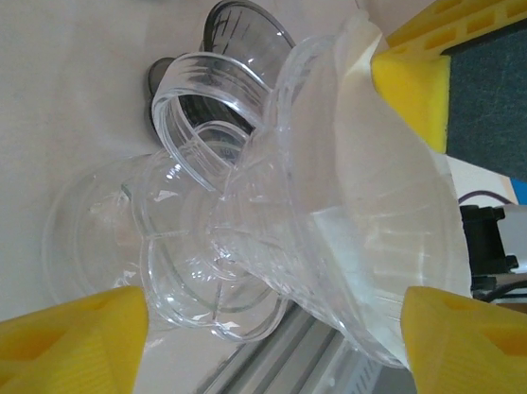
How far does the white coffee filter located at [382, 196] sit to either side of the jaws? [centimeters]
right: 3.7
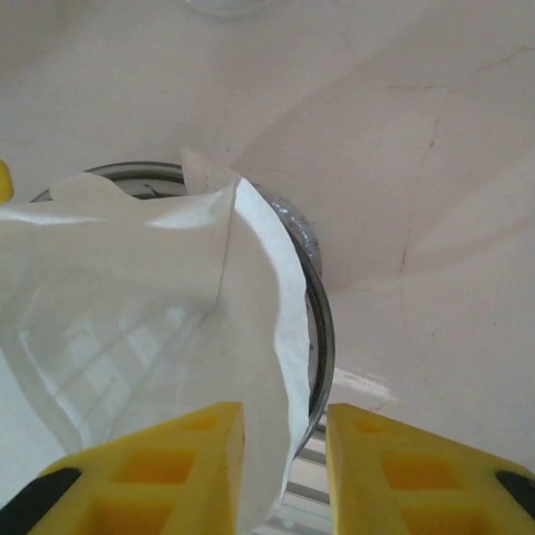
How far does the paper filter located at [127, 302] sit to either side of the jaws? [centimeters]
left: 4.7
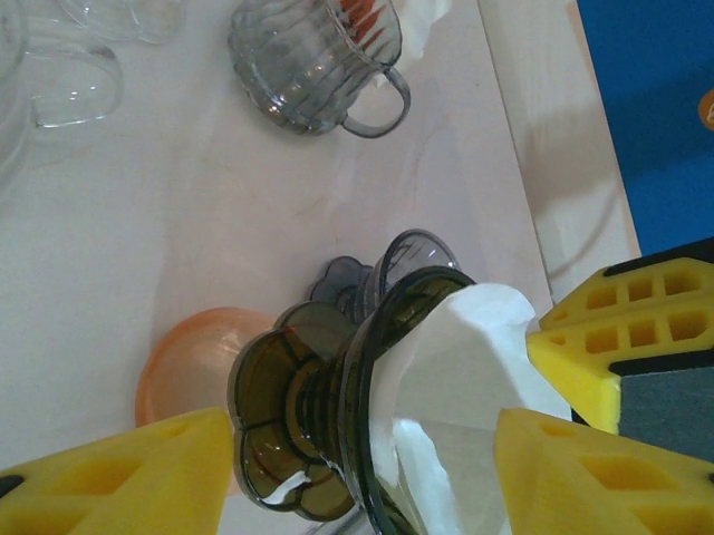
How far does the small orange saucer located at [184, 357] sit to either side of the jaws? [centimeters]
left: 10.0
